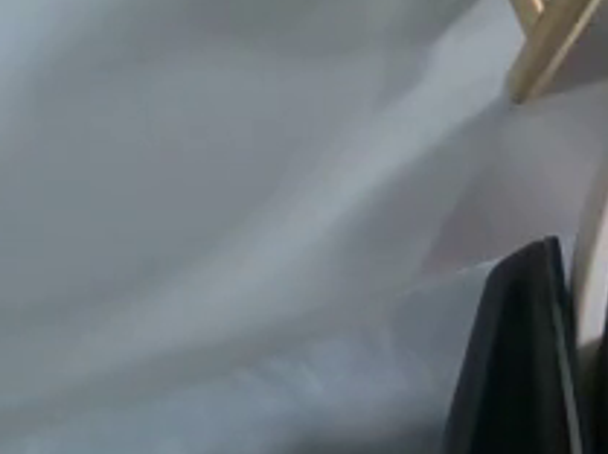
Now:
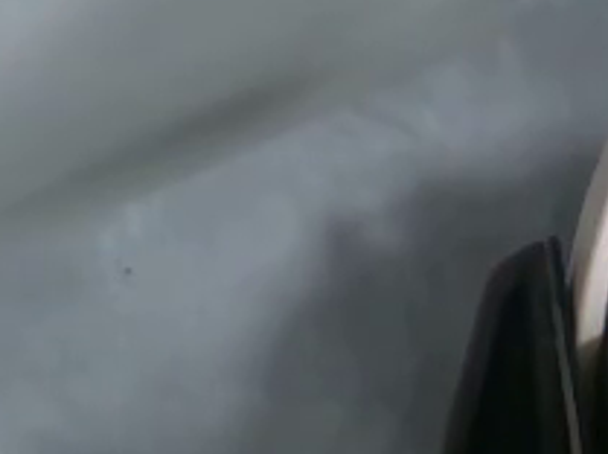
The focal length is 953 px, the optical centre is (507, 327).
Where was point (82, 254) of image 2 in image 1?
out of view
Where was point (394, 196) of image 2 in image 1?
[275, 447]
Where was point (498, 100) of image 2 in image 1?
[373, 372]
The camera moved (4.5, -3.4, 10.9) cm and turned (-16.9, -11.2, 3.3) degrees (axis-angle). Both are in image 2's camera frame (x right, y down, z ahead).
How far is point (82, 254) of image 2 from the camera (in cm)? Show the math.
In image 1: out of view, so can't triangulate
Depth by eye ≈ 63.8 cm
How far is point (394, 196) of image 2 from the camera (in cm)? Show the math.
In image 1: (275, 447)
Lens distortion: small
With the camera's turn undone = (275, 447) rotated by (16.9, 11.2, -3.3) degrees = (465, 171)
Disparity in x = 465 - 394 = 71 px
Pixels from centre = 465 - 507 = -42 px
Depth = (focal length · move right - pixels from centre · move ahead) / disparity = (953 · 4.5 - (-42) · 10.9) / 71 = (4288.5 - (-457.8)) / 71 = 4746.3 / 71 = 66.8 cm
